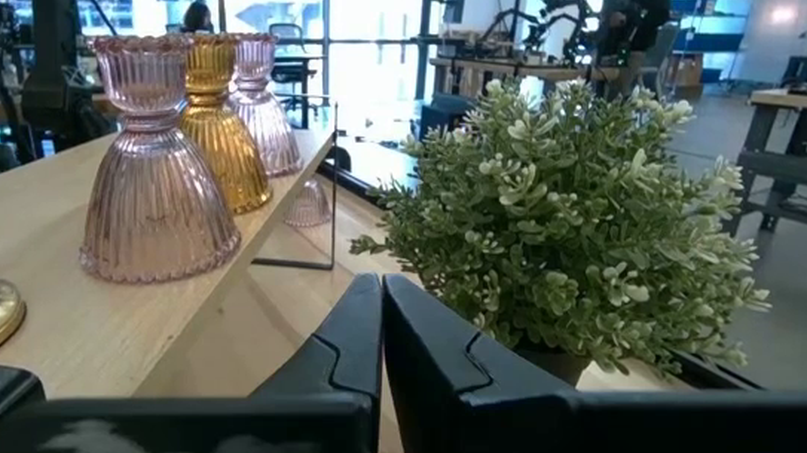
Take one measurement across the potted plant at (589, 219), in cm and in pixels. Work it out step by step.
Actual span ≈ 15.6 cm
Edges: (446, 132), (735, 309)
Apparent span = √((735 − 446)² + (309 − 132)²) = 339 px
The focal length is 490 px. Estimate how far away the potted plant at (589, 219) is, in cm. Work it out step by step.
Distance from the camera = focal length × actual span / apparent span = 490 × 15.6 / 339 = 22.5 cm
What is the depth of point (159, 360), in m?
0.148
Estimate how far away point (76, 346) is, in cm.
15.1
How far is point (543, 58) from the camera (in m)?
3.189
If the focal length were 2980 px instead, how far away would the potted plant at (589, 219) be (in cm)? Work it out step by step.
Distance from the camera = focal length × actual span / apparent span = 2980 × 15.6 / 339 = 137.1 cm
